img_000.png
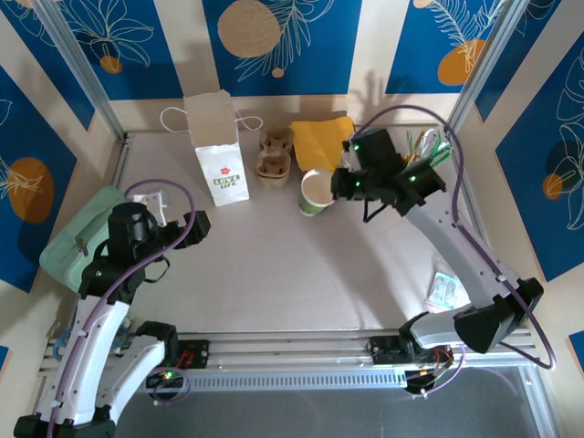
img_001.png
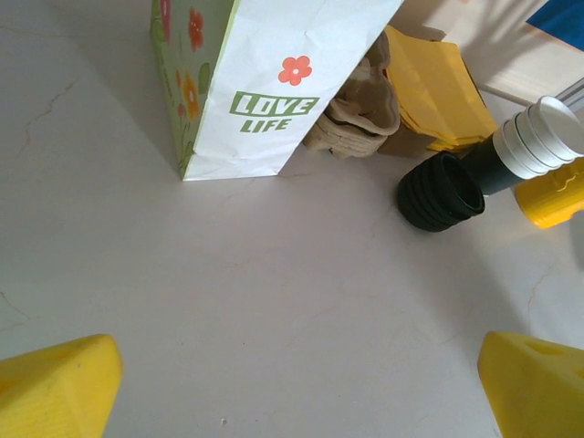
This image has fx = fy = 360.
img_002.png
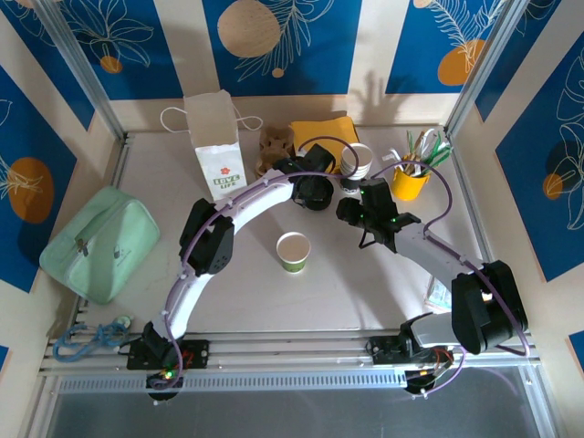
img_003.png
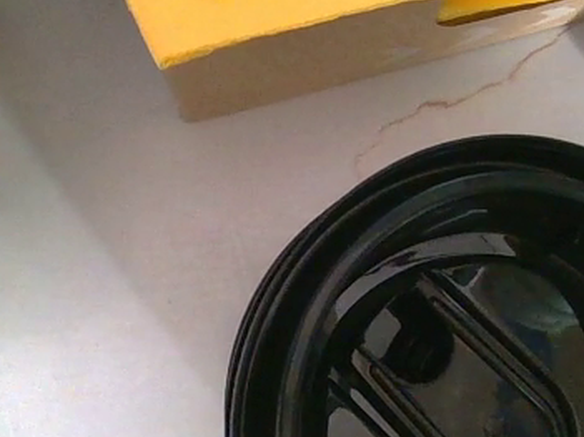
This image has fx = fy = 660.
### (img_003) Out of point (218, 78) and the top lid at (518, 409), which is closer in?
the top lid at (518, 409)

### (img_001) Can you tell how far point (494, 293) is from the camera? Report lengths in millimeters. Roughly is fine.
492 mm

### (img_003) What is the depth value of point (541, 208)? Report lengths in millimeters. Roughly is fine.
105 mm

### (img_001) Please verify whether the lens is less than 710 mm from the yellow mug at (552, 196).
yep

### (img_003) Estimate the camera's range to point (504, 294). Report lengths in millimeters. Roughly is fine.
114 mm

